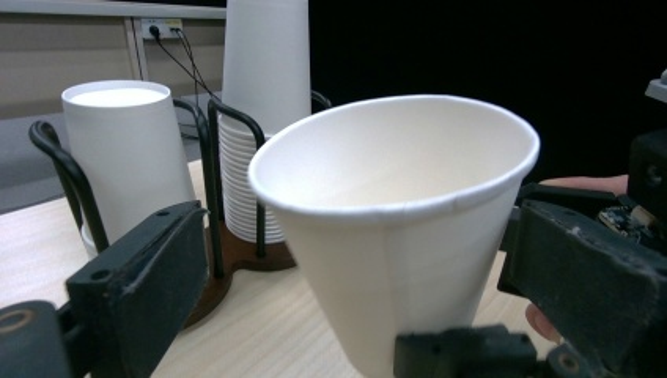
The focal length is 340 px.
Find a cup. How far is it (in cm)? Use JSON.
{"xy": [386, 180], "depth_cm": 13.6}
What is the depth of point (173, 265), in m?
0.070
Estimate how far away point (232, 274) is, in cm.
26.6
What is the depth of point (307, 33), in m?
0.241
